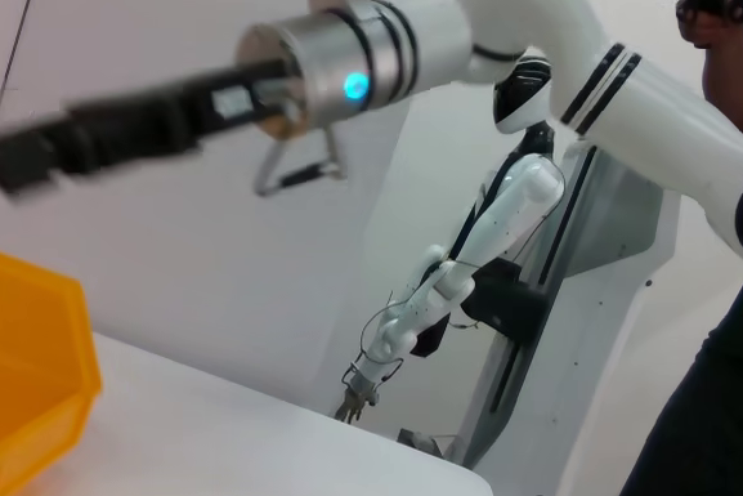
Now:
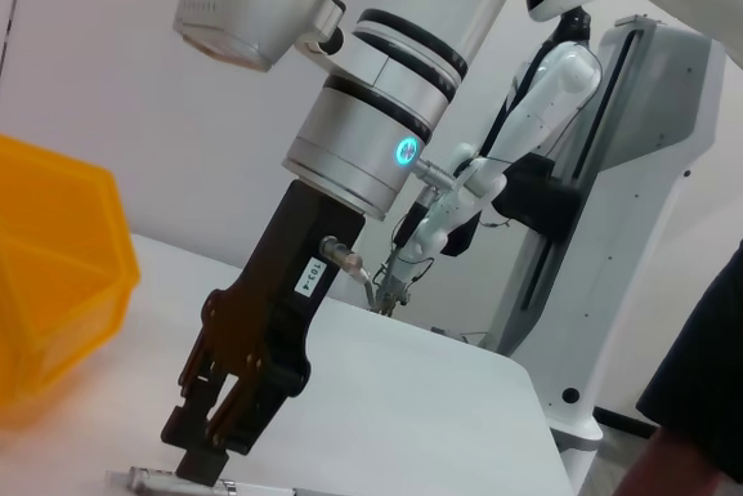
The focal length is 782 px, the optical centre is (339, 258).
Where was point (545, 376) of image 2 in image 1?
[513, 484]
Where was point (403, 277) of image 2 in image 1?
[372, 377]
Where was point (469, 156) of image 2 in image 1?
[439, 258]
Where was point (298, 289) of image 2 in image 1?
moved
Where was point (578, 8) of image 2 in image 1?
[543, 122]
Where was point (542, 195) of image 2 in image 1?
[510, 299]
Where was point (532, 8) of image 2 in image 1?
[499, 121]
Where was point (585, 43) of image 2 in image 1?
[549, 155]
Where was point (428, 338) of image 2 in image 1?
[391, 447]
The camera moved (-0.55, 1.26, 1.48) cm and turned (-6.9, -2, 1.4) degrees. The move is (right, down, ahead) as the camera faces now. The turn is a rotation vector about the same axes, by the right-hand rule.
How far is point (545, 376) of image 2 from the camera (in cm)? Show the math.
Match in image 1: (513, 484)
Lens distortion: small
Corrected for the turn = (513, 484) rotated by (6.9, 2, -1.4) degrees = (541, 382)
Disparity in y = 382 - 376 = 6 px, too small to triangulate
Depth by eye ≈ 202.7 cm
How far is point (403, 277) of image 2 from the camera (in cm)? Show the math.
Match in image 1: (372, 377)
Lens distortion: small
Corrected for the turn = (372, 377) rotated by (6.9, 2, -1.4) degrees = (401, 281)
Disparity in y = 281 - 277 = 4 px, too small to triangulate
Depth by eye ≈ 196.9 cm
